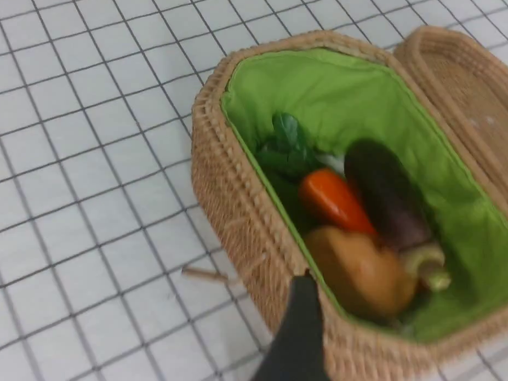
The way the eggplant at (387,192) must go, vertically in the frame, to land at the basket at (501,122) is up.
Horizontal move in the image needed to bring the orange carrot to the basket at (501,122): right.
Along the image's vertical axis, the basket at (501,122) is displaced from the orange carrot in this direction: up.
For horizontal centring in the image, the eggplant has to move to the left.
